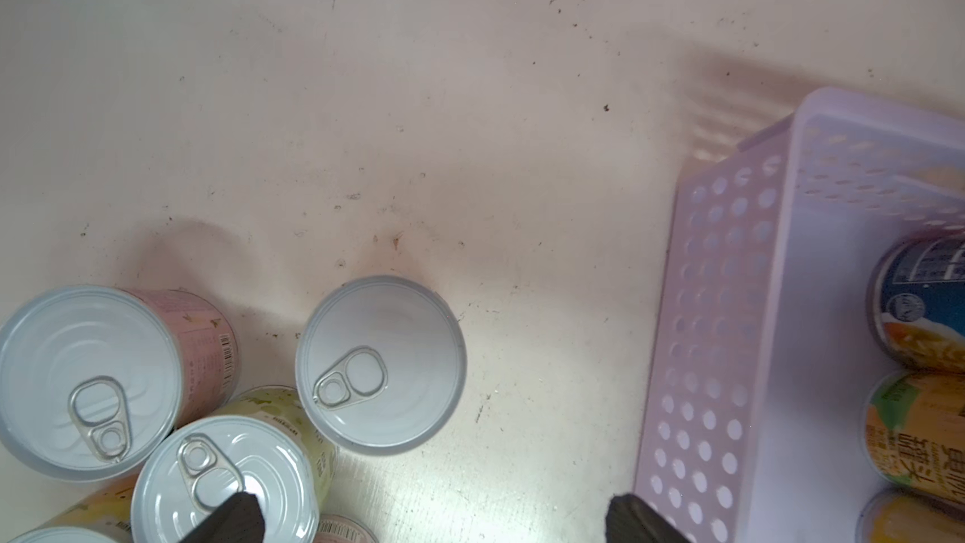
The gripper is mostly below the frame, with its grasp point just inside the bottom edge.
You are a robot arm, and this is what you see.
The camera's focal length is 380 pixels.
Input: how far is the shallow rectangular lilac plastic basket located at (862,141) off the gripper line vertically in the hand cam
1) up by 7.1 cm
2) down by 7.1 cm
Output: 1)
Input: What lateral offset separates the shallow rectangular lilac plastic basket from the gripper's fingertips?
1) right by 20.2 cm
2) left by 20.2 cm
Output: 1)
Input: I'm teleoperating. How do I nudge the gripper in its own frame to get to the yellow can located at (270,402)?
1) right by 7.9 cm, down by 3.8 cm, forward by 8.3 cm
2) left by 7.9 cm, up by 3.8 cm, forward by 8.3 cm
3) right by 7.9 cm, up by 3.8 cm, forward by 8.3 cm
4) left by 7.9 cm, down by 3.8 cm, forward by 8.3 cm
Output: 4)
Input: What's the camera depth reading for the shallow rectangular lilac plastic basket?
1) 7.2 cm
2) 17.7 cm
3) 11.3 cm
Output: 2)
